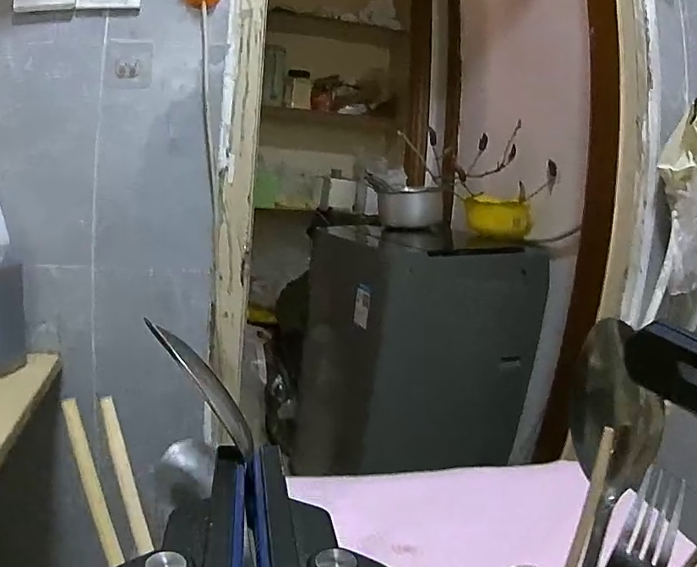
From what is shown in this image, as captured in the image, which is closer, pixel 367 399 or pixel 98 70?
pixel 98 70

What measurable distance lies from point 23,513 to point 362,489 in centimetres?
58.2

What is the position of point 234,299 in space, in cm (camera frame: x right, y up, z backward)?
(-15.2, -2.1, -68.7)

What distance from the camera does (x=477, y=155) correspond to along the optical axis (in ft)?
5.690

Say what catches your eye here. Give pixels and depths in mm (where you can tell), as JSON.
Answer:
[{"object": "pink table", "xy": [465, 517], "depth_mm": 394}, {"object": "spoon", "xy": [208, 382]}, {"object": "fork", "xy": [645, 542], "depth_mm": 153}]

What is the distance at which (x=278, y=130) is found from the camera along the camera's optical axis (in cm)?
197.6

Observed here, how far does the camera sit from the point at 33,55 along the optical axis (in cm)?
53.1

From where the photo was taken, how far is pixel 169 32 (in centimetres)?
58.3

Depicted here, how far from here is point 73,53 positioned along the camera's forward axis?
54.9 cm

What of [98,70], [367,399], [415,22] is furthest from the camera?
[415,22]

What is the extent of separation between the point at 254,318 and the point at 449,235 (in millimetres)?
808

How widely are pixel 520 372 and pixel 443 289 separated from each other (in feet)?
1.197

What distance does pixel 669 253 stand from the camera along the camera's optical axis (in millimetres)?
752

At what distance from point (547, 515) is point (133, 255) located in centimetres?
56.0

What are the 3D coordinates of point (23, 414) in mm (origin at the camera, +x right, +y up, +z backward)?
(-332, -133, -449)

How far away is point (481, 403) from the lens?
1.298 meters

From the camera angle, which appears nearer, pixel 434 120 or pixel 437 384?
pixel 437 384

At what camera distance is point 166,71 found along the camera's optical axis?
593mm
